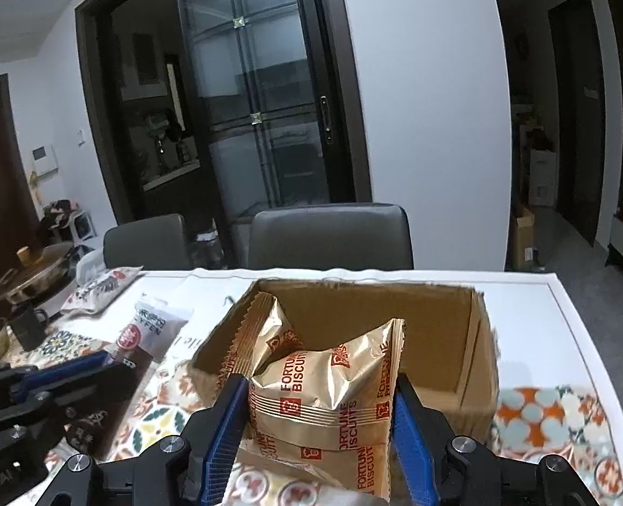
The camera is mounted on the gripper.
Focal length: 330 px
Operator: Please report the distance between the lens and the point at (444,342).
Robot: 312 millimeters.
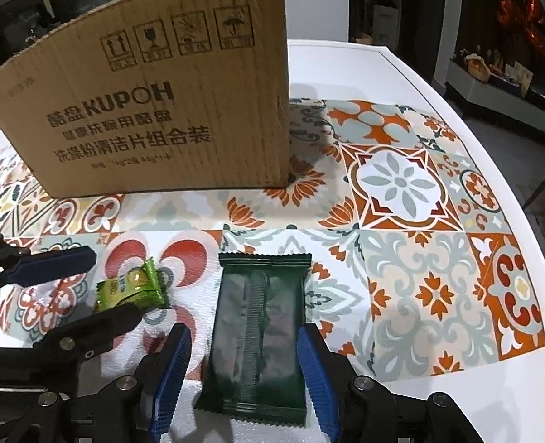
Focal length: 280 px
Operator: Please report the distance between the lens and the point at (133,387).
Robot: 63 millimeters.
